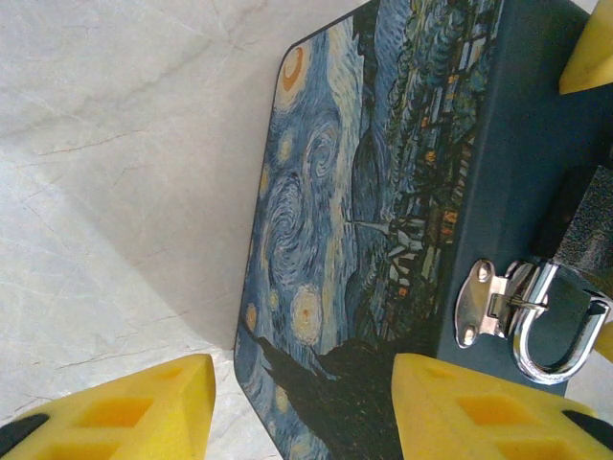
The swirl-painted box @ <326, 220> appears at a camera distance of 5.4 in.
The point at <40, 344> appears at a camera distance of 6.6 in.
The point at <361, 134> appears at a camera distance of 4.9 in.
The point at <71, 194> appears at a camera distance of 6.4 in.
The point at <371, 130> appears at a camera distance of 4.7 in.
